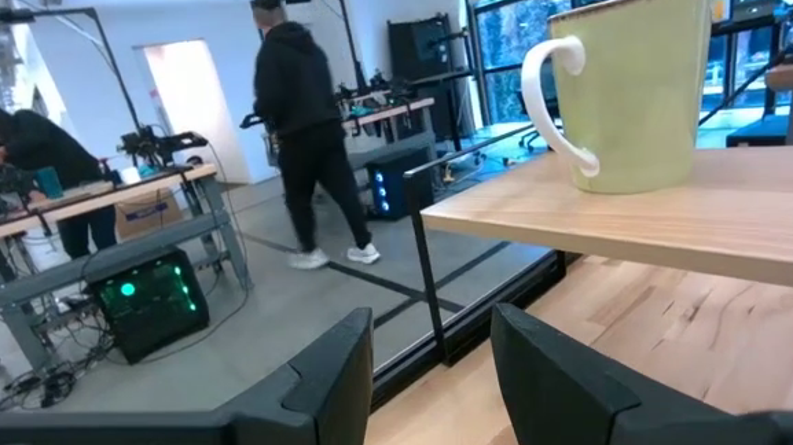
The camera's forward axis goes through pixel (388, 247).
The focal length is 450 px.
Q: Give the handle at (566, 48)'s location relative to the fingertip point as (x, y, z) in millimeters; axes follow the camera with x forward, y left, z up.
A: 164, -100, 143
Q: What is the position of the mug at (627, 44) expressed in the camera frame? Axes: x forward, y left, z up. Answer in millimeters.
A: 258, -139, 119
